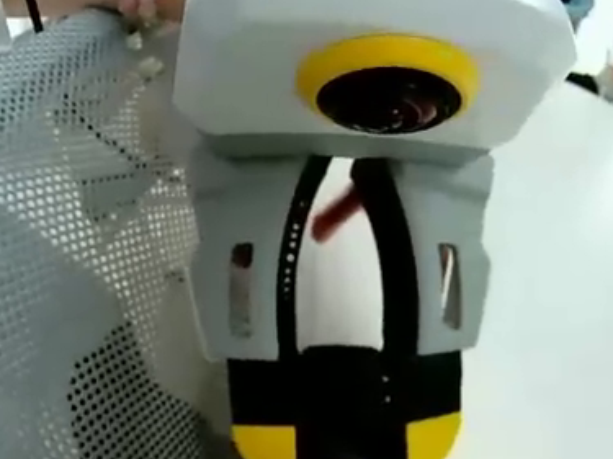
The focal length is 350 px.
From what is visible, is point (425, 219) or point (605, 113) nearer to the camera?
point (425, 219)

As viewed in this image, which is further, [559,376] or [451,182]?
[559,376]

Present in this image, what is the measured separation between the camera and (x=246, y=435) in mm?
93

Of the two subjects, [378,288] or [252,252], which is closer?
[252,252]

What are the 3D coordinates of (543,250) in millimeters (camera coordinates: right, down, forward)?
(166, 7, 204)

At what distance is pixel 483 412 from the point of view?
13.0 cm

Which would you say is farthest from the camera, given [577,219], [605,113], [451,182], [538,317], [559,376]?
[605,113]

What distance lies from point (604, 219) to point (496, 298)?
187 millimetres

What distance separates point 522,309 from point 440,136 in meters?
0.158

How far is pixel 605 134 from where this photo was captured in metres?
0.397

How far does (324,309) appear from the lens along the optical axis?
0.554 ft

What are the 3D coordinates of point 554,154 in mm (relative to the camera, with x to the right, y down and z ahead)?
(266, -100, 307)

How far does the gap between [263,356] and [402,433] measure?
0.050 meters

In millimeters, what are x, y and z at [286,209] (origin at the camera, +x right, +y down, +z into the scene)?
(-5, -5, 87)

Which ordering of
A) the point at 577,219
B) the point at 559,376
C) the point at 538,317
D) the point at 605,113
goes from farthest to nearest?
the point at 605,113 → the point at 577,219 → the point at 538,317 → the point at 559,376

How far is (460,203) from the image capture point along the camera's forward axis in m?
0.087

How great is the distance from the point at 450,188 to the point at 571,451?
0.155 meters

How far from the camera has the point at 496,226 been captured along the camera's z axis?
217 mm

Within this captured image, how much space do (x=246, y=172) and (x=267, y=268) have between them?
0.025 meters

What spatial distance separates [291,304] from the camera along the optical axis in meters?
0.096

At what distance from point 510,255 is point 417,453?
158mm

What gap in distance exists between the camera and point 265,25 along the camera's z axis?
35 mm

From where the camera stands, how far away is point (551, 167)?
28.5 cm
